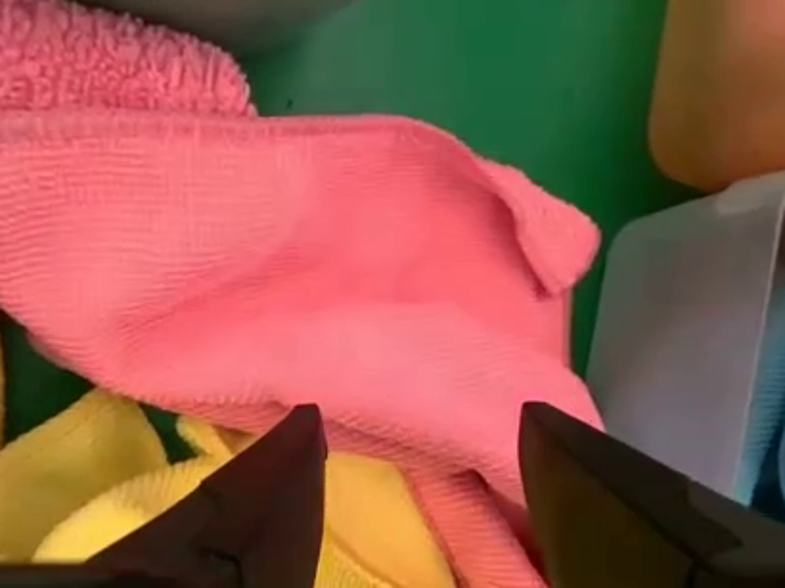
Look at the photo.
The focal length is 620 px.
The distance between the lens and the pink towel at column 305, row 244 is 15 cm.
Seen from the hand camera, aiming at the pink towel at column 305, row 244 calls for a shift up.
